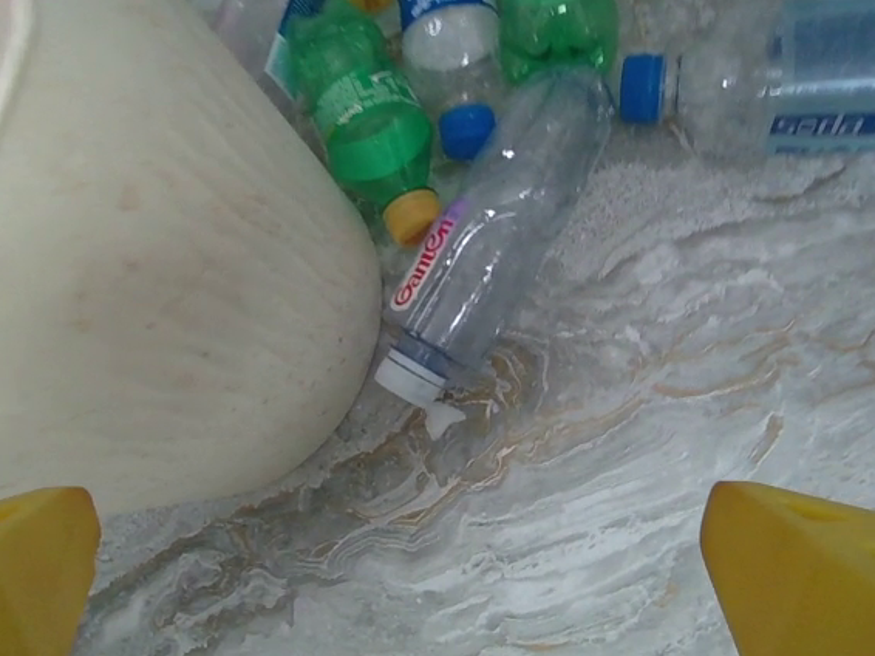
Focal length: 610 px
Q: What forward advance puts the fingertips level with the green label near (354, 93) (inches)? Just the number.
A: 10.5
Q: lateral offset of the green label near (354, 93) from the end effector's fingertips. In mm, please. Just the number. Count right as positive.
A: -22
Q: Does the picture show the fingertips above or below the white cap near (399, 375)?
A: below
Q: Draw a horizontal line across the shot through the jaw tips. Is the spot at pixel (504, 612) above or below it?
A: below
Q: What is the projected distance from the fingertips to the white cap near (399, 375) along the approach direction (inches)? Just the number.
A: 6.9
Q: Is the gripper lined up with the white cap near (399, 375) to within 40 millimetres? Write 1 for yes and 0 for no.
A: 0
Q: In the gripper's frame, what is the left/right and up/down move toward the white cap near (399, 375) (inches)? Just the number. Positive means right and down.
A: [0.1, 3.5]
